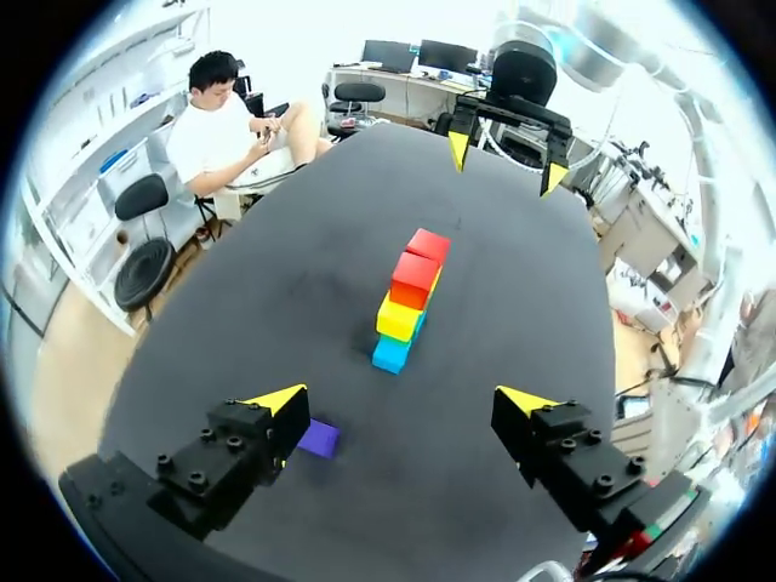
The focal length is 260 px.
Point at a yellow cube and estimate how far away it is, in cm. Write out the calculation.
Position in the image: (397, 320)
Edge pixels: (378, 311), (415, 326)
Span in the image = √((415 − 378)² + (326 − 311)²) = 40 px
Actual span ≈ 3.2 cm
Depth = focal length × actual span ÷ span in the image = 260 × 3.2 ÷ 40 = 20.8 cm
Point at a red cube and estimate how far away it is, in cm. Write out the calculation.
Position in the image: (414, 275)
Edge pixels: (404, 304), (420, 256)
Span in the image = √((420 − 404)² + (304 − 256)²) = 51 px
Actual span ≈ 4.1 cm
Depth = focal length × actual span ÷ span in the image = 260 × 4.1 ÷ 51 = 20.9 cm
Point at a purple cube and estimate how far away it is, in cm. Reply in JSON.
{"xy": [319, 439], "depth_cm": 19.4}
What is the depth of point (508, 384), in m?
0.274
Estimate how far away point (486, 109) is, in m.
0.219
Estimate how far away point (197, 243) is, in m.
1.198
